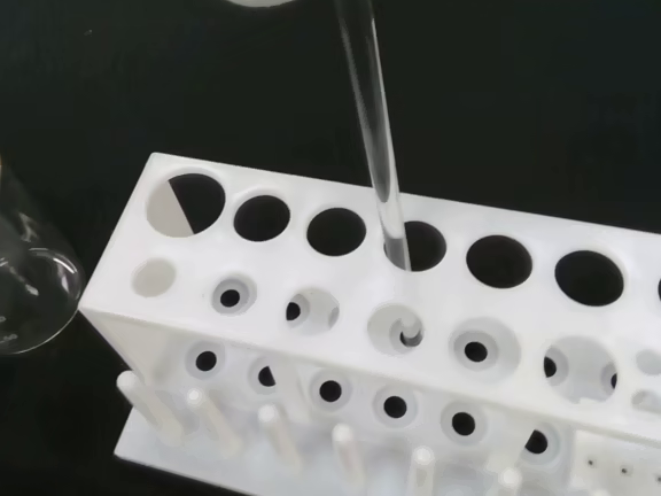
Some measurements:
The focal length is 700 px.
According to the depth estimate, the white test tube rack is 9.3 in from the camera.
